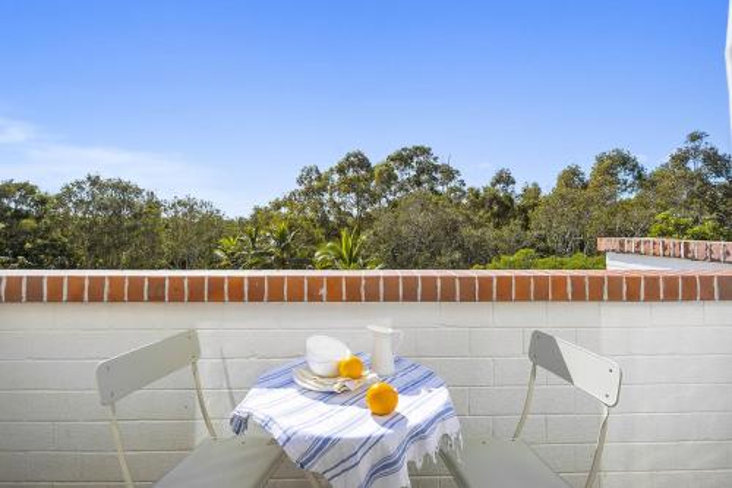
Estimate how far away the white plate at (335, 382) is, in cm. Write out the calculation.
Endpoints: (293, 378), (379, 380)
Real size: about 25.5 cm
Size in the image = sqrt((379 - 293)^2 + (380 - 378)^2) = 86 px
Focal length: about 600 px
Depth = focal length * real size / size in the image = 600 * 25.5 / 86 = 177.9 cm
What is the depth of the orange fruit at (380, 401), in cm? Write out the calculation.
Endpoints: (382, 381), (382, 416)
Real size: about 8.9 cm
Size in the image = 416 - 381 = 35 px
Depth = focal length * real size / size in the image = 600 * 8.9 / 35 = 152.6 cm
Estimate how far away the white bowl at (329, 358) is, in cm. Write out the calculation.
Endpoints: (305, 355), (351, 355)
Real size: about 14.4 cm
Size in the image = 351 - 305 = 46 px
Depth = focal length * real size / size in the image = 600 * 14.4 / 46 = 187.8 cm
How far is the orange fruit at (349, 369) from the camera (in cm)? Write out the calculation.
Endpoints: (337, 367), (364, 367)
Real size: about 7.8 cm
Size in the image = 364 - 337 = 27 px
Depth = focal length * real size / size in the image = 600 * 7.8 / 27 = 173.3 cm
